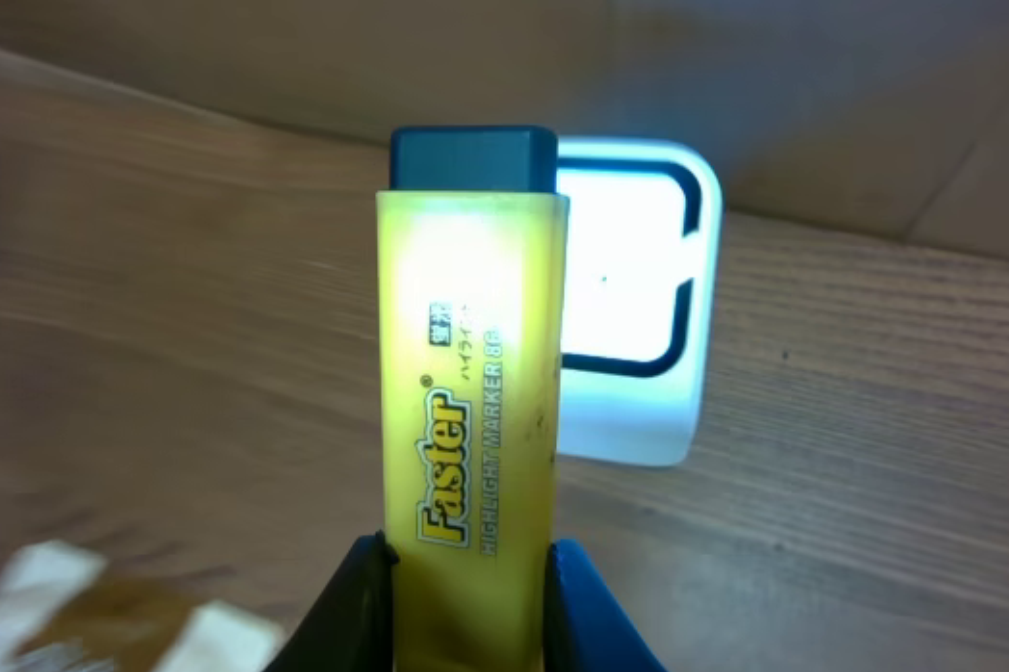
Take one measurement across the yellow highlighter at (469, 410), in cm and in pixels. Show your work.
Actual span ~ 2.3 cm
Edge pixels: (384, 410), (557, 410)
Span in pixels = 557 - 384 = 173 px
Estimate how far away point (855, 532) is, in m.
0.262
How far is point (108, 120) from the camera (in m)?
0.458
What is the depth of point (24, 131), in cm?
47.4
